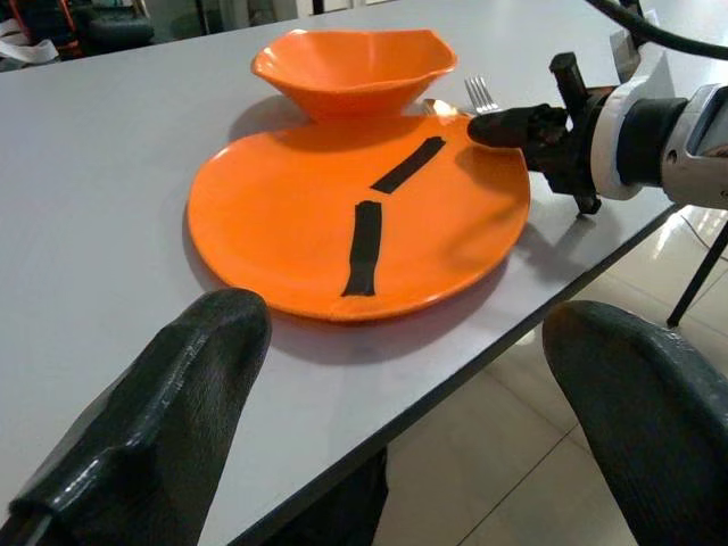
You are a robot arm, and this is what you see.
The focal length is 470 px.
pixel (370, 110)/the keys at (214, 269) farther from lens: Not in view
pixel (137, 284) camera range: 0.267 metres
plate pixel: (352, 216)
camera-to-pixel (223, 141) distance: 0.401 metres
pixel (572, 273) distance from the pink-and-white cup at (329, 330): No pink-and-white cup in this image
